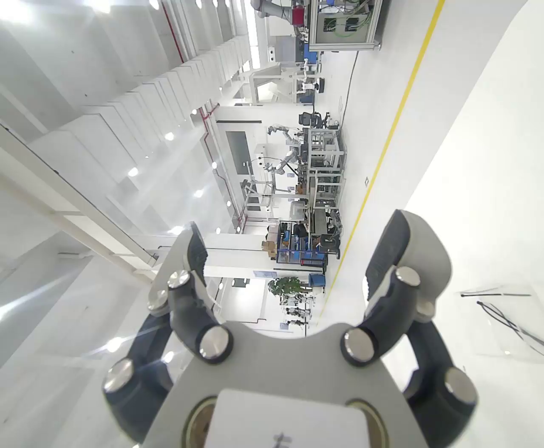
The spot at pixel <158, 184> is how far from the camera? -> Around 4.45 metres.
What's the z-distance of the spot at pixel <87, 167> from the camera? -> Around 2.72 metres.
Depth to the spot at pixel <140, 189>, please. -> Around 4.10 metres.
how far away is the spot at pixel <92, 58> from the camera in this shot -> Around 3.20 metres.
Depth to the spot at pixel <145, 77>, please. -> Around 4.12 metres.
